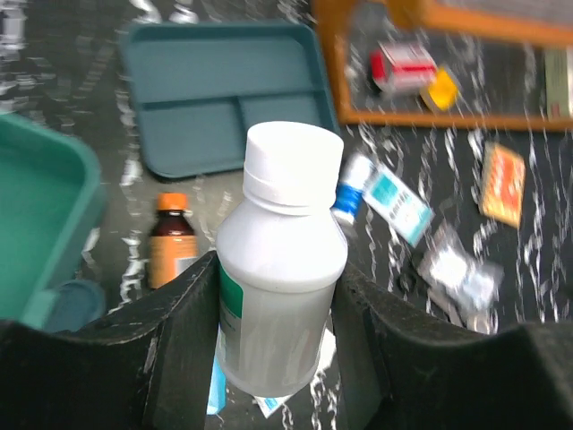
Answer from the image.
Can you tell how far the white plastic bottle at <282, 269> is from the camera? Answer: It's roughly 10.5 cm from the lens.
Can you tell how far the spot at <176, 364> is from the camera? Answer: It's roughly 8.1 cm from the lens.
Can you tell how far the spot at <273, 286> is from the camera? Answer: It's roughly 10.6 cm from the lens.
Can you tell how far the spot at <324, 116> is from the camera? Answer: It's roughly 42.3 cm from the lens.
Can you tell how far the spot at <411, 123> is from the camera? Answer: It's roughly 45.4 cm from the lens.
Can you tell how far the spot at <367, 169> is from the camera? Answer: It's roughly 42.3 cm from the lens.
